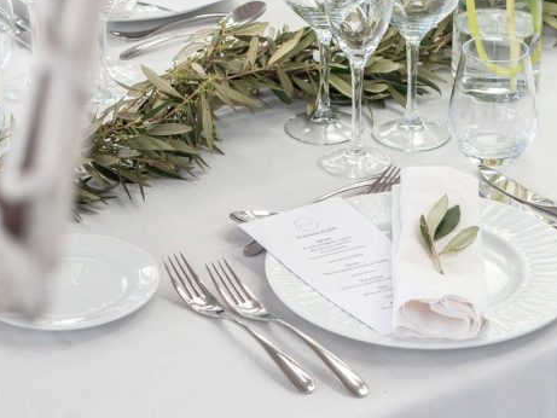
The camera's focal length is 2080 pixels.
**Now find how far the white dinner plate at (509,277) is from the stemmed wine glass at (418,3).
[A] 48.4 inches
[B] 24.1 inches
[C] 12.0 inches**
C

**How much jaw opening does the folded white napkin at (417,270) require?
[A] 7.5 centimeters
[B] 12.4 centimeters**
A

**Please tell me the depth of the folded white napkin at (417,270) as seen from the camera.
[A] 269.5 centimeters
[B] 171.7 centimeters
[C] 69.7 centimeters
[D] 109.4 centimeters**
B

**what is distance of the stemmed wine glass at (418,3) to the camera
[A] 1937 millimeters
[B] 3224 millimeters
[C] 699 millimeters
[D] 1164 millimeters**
A

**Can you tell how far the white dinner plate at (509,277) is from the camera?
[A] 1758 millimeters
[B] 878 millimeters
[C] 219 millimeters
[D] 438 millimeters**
A

